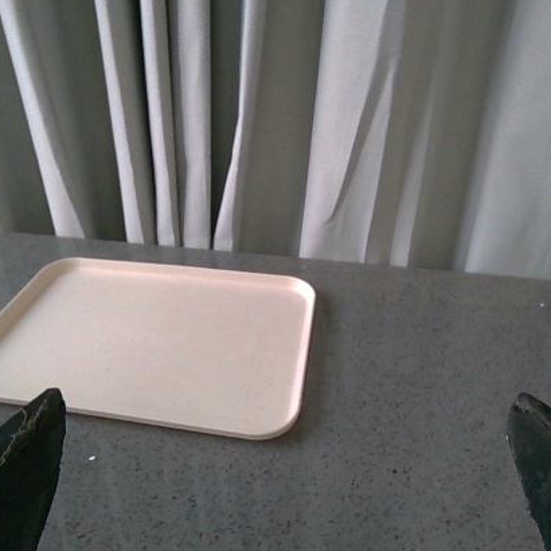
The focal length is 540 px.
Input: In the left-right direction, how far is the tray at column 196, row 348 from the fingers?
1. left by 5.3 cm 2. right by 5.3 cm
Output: 1
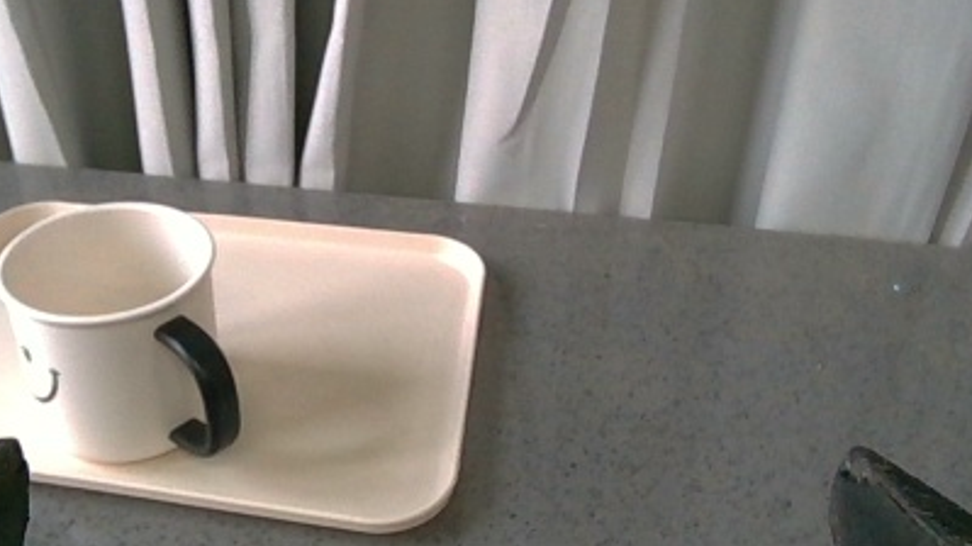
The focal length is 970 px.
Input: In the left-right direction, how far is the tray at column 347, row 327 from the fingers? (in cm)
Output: left by 1.2 cm
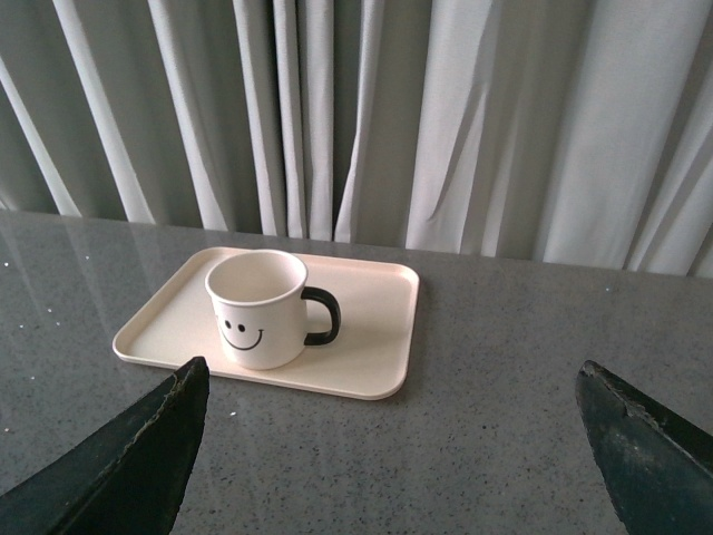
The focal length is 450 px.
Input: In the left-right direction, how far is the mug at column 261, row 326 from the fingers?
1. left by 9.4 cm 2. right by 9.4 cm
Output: 1
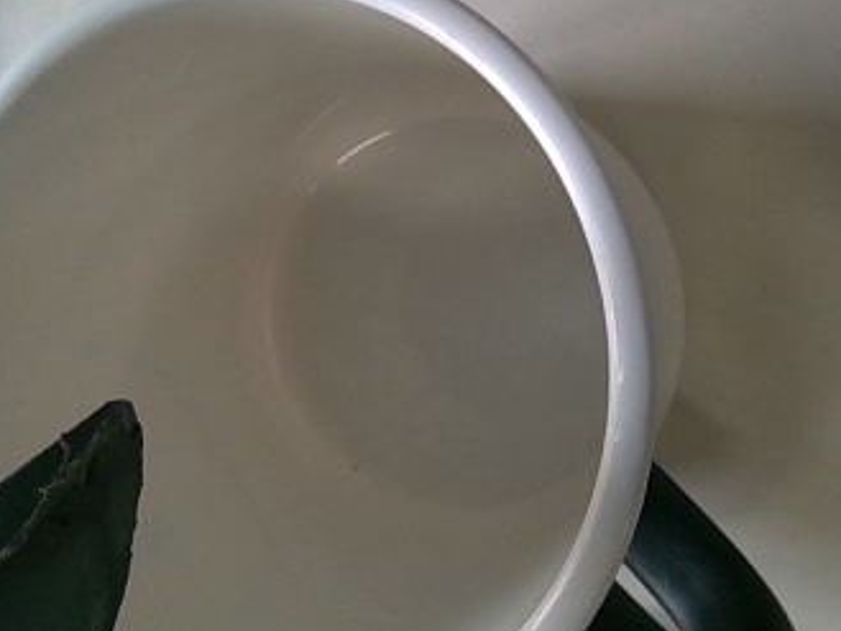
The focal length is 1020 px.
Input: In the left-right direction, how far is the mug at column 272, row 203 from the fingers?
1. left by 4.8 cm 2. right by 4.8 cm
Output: 1
